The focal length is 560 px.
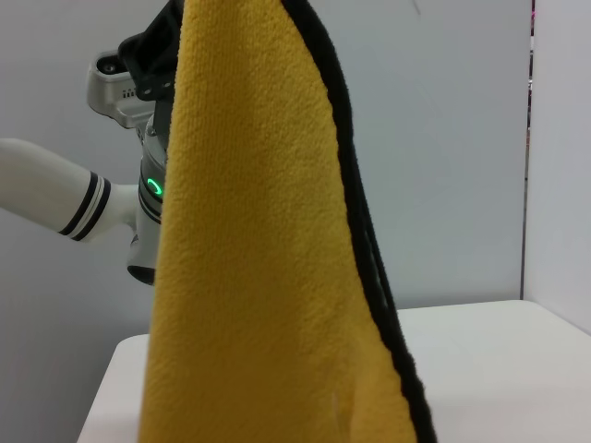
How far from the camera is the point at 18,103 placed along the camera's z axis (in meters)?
0.68

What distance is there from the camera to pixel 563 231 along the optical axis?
0.71m

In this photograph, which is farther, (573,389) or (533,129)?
(533,129)

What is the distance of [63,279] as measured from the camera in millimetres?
724

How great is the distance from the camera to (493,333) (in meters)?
0.68

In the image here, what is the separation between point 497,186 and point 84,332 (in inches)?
23.38

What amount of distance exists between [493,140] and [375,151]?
0.545 feet

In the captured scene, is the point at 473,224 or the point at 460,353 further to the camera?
the point at 473,224

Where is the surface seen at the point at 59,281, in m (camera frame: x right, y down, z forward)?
(-0.311, 0.076, 0.724)

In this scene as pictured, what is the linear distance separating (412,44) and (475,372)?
0.42 metres

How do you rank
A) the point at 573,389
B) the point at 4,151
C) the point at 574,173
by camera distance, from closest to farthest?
the point at 4,151, the point at 573,389, the point at 574,173

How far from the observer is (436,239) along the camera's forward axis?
31.07 inches

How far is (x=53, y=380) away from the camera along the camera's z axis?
2.446ft

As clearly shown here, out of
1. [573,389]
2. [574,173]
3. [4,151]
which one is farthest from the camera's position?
[574,173]

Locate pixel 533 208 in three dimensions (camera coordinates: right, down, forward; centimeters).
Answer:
(31.9, -2.0, 77.5)

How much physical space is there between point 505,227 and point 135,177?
1.681 ft

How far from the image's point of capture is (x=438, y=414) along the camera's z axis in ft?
1.67

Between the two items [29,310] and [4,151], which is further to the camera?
[29,310]

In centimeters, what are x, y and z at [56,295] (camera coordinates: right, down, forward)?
(-31.5, 9.4, 72.7)

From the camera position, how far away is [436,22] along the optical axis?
73.4cm

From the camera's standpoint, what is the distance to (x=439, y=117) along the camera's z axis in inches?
29.85

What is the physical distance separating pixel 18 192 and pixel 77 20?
364mm

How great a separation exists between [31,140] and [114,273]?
192mm
